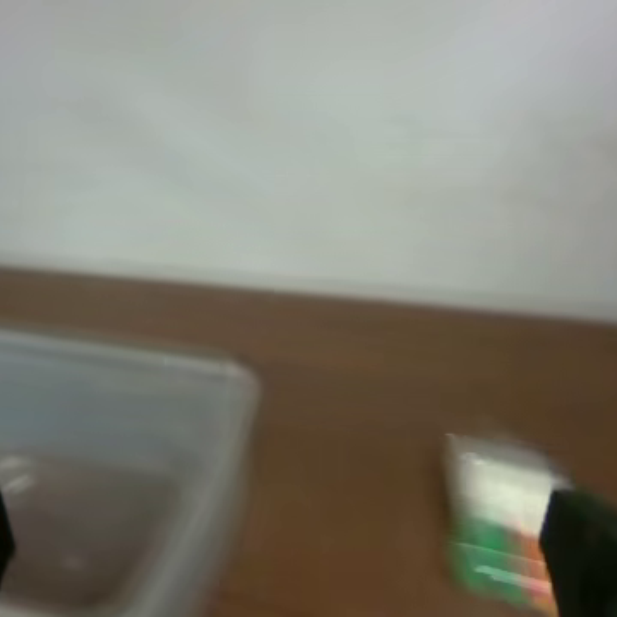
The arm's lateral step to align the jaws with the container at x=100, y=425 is 12.5 centimetres left.
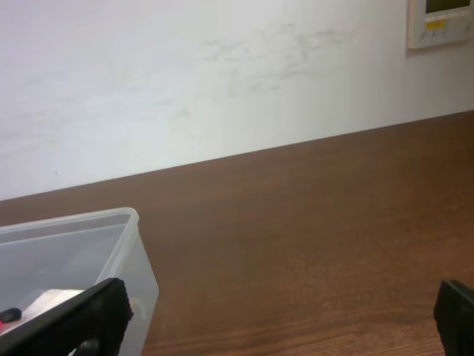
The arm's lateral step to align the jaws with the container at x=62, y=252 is 21.2 centimetres left.
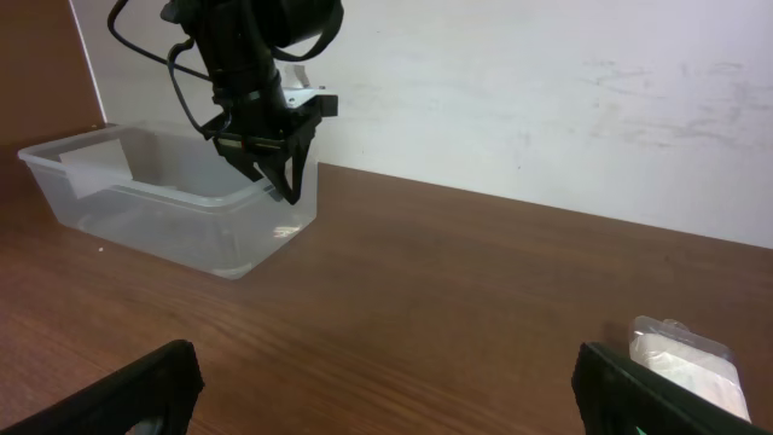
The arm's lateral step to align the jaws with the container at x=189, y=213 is 19.2 centimetres left.
